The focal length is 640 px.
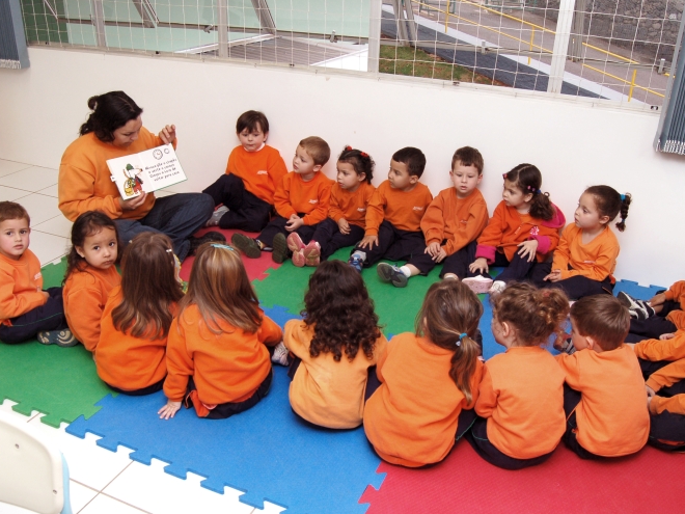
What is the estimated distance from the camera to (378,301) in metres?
3.31

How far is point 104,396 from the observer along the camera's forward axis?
2595 mm

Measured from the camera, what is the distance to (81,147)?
3.44m

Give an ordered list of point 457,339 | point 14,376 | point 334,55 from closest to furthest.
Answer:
1. point 457,339
2. point 14,376
3. point 334,55

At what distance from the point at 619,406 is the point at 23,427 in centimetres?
182

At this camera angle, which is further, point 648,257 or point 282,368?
point 648,257

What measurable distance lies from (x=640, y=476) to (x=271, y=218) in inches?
104

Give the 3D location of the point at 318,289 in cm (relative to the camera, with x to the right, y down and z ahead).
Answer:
(-9, 12, 231)

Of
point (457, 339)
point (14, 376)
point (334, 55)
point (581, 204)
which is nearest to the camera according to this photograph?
point (457, 339)

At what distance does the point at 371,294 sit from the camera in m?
3.38

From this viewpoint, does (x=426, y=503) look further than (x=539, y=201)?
No

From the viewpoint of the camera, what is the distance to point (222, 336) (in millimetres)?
2337

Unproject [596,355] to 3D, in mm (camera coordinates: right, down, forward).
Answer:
(883, 343, 2229)

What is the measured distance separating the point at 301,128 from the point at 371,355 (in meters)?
2.11

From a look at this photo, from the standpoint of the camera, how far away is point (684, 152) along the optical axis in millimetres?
3116

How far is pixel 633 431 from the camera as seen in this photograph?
2.22 m

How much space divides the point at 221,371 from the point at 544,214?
6.58 ft

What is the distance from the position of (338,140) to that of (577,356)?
2207mm

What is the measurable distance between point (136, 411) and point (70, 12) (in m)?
3.31

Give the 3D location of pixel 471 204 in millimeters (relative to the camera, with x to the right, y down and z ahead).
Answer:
(735, -301, 3658)

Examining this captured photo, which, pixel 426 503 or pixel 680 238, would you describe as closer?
pixel 426 503

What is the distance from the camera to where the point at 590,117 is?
3.33 m

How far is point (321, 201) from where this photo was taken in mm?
3969
